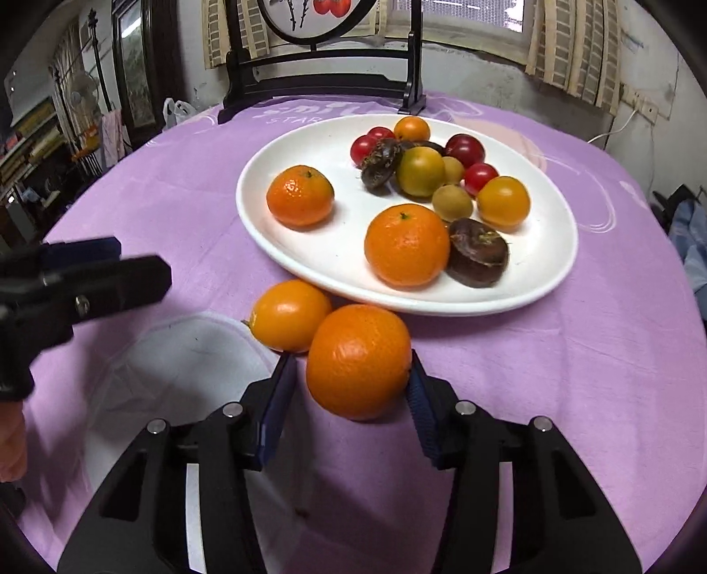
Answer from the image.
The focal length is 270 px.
**Question:** Which side of the dark brown fruit at (480, 252), left or right, should a spoon go if it must sit between the dark brown fruit at (480, 252) and the small orange fruit at (359, 359) in the picture?
[a] left
[b] right
**Answer:** [a]

**Question:** When rendering a z-buffer whose values increase with distance from the camera, which has the smaller value, the dark brown fruit at (480, 252) or the red tomato at (364, 144)?
[a] the dark brown fruit
[b] the red tomato
**Answer:** [a]

